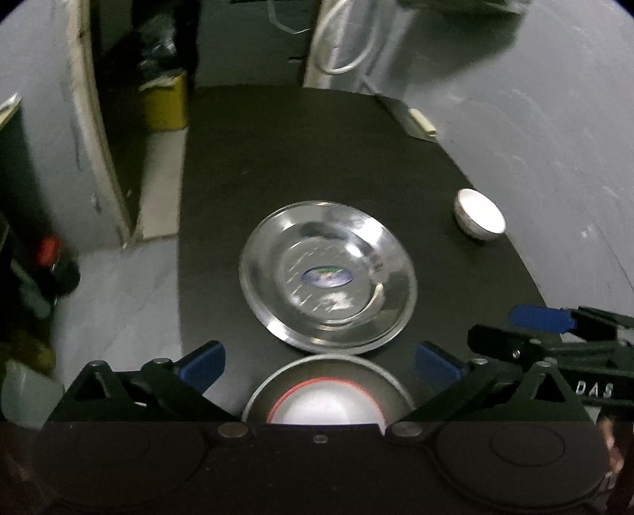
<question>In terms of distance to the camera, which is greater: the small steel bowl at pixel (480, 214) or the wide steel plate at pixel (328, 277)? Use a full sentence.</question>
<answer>Of the small steel bowl at pixel (480, 214) and the wide steel plate at pixel (328, 277), the one with the larger depth is the small steel bowl.</answer>
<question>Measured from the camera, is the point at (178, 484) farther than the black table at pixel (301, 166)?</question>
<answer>No.</answer>
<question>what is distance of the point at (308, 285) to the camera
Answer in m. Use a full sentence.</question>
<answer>The z-distance from the camera to the point at (308, 285) is 0.277 m.</answer>
